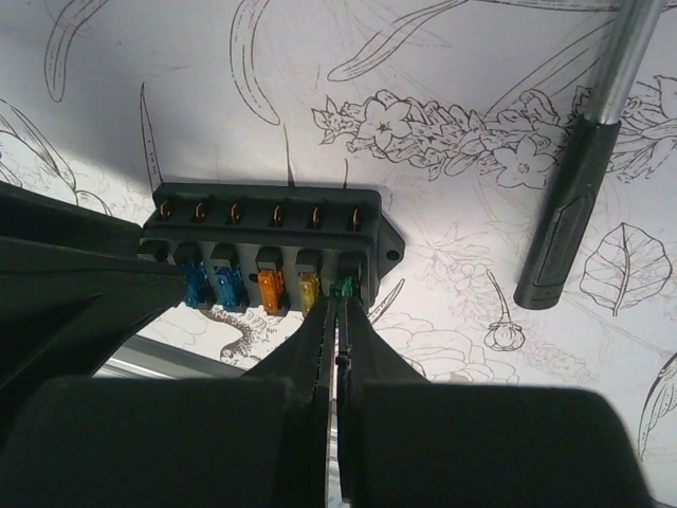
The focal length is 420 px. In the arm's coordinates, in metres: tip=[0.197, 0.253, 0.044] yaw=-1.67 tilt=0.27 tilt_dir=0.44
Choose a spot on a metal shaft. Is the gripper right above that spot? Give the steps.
Metal shaft: pixel (636, 21)
Where the gripper would land: (330, 287)
Offset right in the picture ~ 0.081 m
Offset up in the picture ~ 0.087 m
Picture right, in the arm's axes = (cos(yaw), sin(yaw)) = (cos(-1.67), sin(-1.67)) = (-0.099, -0.995)
Picture up, in the arm's axes = (-sin(yaw), cos(yaw)) = (0.995, -0.099)
Move = offset right * picture right + offset up * picture up = 0.081 * (-0.099, -0.995) + 0.087 * (0.995, -0.099) = (0.079, -0.089) m
Target = tip + move = (0.197, 0.253) + (0.079, -0.089) = (0.276, 0.164) m
Length of the move = sqrt(0.079**2 + (-0.089)**2) = 0.119 m
Lined up (within 0.02 m)? 0.119 >= 0.02, so no
